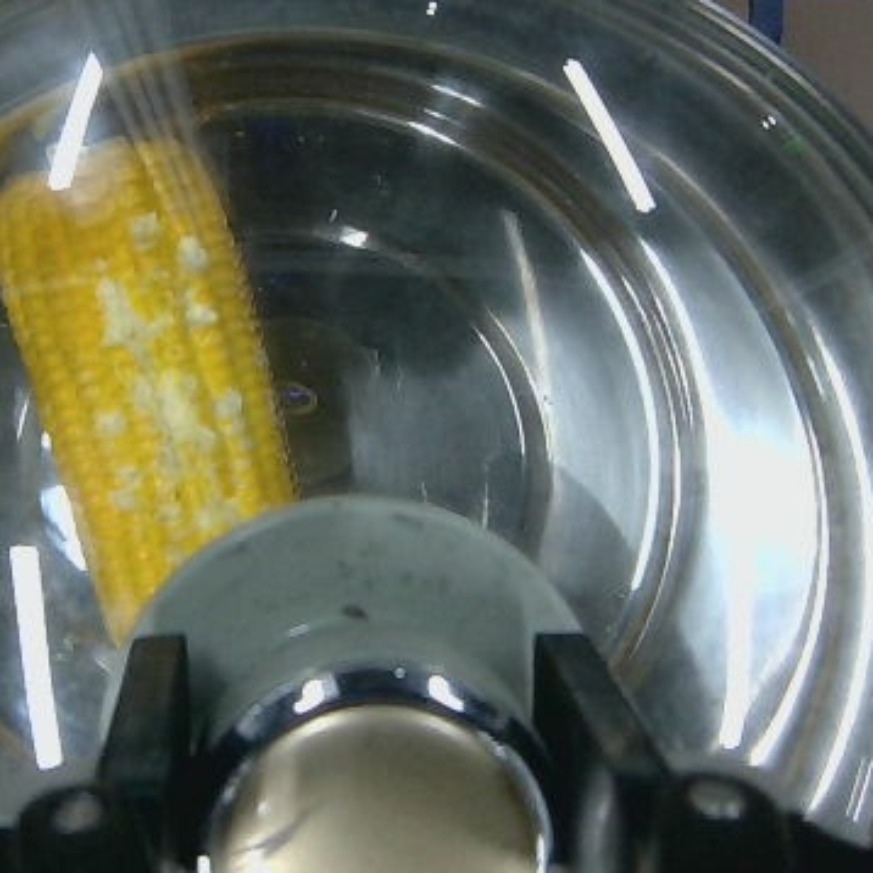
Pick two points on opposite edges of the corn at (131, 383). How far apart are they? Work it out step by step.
Actual span: about 4.9 cm
Edges: (39, 413), (260, 343)
Apparent span = sqrt((260 - 39)^2 + (413 - 343)^2) = 232 px
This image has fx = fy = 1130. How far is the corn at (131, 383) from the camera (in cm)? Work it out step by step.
Depth = focal length * actual span / apparent span = 1130 * 4.9 / 232 = 23.9 cm
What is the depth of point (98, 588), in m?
0.248
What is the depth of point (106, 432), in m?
0.236
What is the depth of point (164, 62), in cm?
20.3
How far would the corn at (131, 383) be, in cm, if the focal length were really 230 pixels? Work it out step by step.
Depth = focal length * actual span / apparent span = 230 * 4.9 / 232 = 4.9 cm
